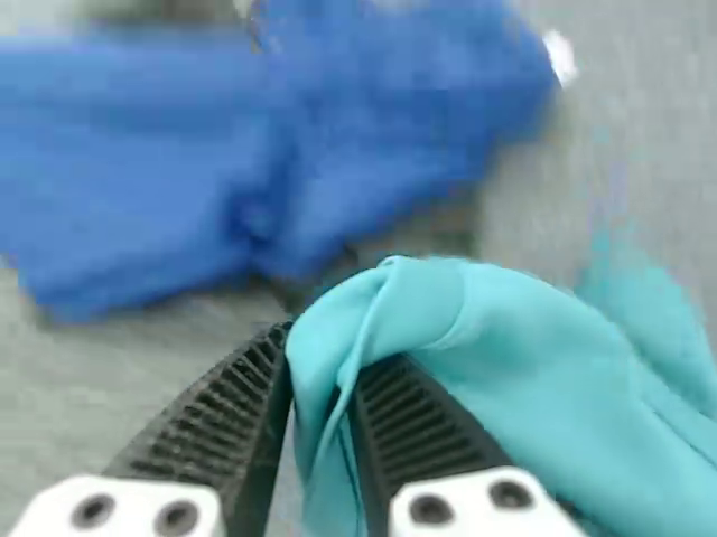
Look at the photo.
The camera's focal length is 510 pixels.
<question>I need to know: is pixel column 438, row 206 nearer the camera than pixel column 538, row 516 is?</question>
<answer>No.</answer>
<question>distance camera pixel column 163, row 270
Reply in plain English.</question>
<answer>The camera is 0.218 metres from pixel column 163, row 270.</answer>
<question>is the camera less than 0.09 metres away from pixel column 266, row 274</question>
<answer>No.</answer>
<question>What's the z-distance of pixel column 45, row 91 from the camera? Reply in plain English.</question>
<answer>Around 0.241 metres.</answer>
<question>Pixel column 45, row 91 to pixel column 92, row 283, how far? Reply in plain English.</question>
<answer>They're about 0.100 metres apart.</answer>
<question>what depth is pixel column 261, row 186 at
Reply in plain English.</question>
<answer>The camera is 0.224 metres from pixel column 261, row 186.</answer>
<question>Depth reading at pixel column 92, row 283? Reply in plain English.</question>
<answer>Pixel column 92, row 283 sits about 0.216 metres away.</answer>
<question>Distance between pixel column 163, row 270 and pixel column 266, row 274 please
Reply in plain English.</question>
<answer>They're about 0.043 metres apart.</answer>
